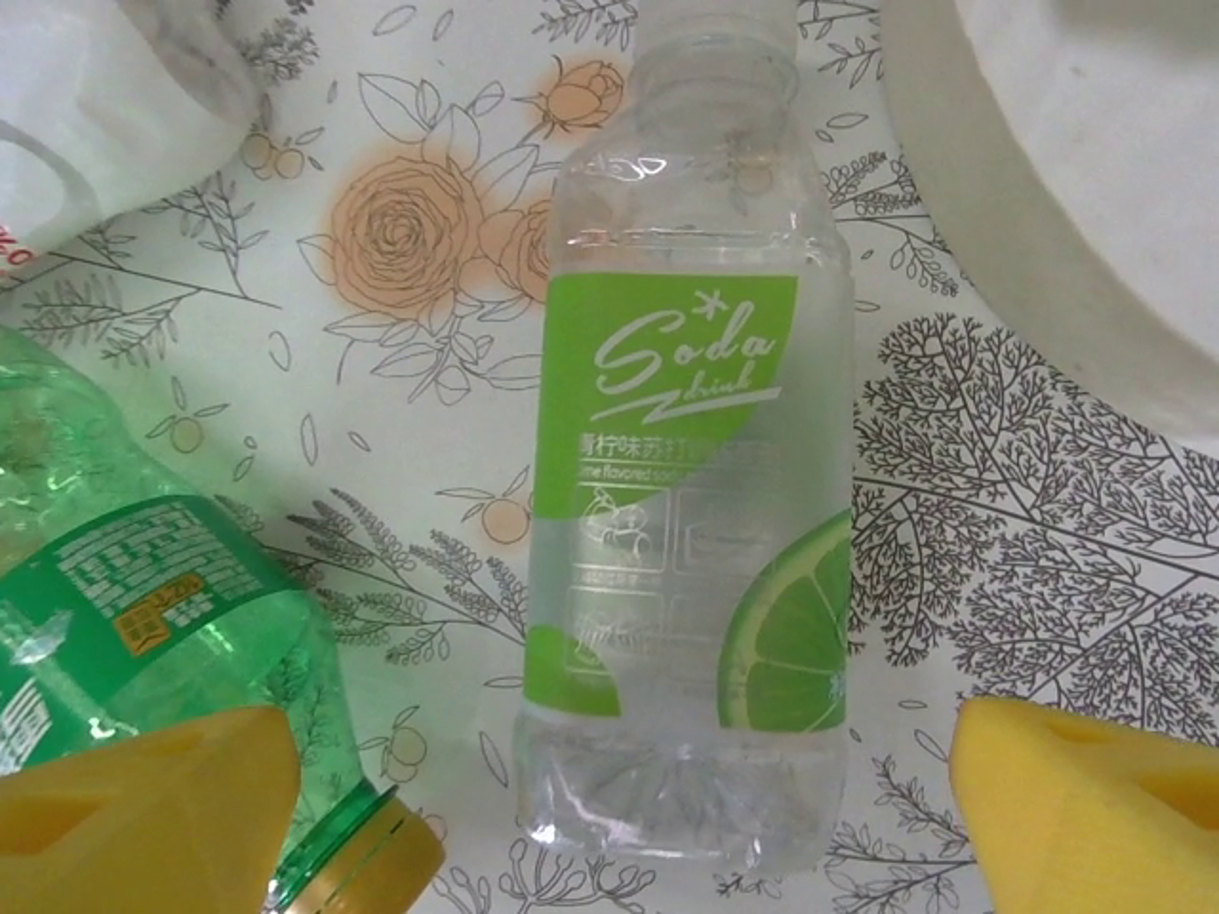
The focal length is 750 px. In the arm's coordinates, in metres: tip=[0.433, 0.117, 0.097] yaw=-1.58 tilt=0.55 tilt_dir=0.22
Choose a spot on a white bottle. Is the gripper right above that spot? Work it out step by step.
White bottle: pixel (679, 728)
Where the gripper would land: (642, 699)
Offset right in the image ≈ 0.006 m
Offset up in the image ≈ -0.005 m
Image right, in the arm's axes = (cos(yaw), sin(yaw)) = (cos(-1.58), sin(-1.58)) = (-0.009, -1.000)
Image up, in the arm's axes = (-sin(yaw), cos(yaw)) = (1.000, -0.009)
Move = offset right × image right + offset up × image up = 0.006 × (-0.009, -1.000) + (-0.005) × (1.000, -0.009) = (-0.005, -0.006) m
New position = tip + move = (0.433, 0.117) + (-0.005, -0.006) = (0.428, 0.111) m
Length of the move = √((-0.005)² + (-0.006)²) = 0.008 m
Lined up (within 0.02 m)? 0.008 < 0.02, so yes
